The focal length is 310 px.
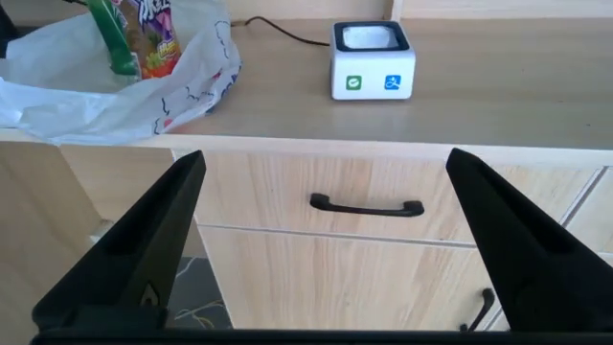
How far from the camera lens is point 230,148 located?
24.3 centimetres

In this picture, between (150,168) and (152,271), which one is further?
(150,168)

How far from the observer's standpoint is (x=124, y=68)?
1.077ft

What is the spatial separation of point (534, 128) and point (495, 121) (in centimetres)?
2.9

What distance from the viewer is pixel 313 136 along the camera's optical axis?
9.53 inches

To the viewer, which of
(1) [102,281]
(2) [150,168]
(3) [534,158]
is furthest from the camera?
(2) [150,168]

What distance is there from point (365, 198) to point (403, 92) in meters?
0.10

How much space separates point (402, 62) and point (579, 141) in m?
0.15

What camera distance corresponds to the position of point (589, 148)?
0.23 metres

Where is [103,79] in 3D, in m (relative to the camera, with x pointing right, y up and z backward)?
(-0.210, 0.099, -0.319)

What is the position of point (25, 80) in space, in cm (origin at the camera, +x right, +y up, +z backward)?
(-26.4, 8.8, -28.8)

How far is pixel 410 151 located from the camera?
23.7 cm

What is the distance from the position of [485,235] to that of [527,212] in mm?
14

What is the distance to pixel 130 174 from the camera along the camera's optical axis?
0.89m

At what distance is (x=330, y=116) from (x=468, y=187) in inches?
6.55

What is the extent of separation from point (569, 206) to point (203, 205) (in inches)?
12.71

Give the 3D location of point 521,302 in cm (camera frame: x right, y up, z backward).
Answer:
(5.6, -3.3, -8.1)

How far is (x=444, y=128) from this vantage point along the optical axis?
0.25 metres

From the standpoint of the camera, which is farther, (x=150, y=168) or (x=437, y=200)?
(x=150, y=168)

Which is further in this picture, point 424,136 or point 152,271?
point 424,136

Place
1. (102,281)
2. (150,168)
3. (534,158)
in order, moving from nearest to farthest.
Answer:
(102,281) → (534,158) → (150,168)

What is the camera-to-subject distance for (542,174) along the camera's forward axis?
241mm

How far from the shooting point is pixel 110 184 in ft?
3.02
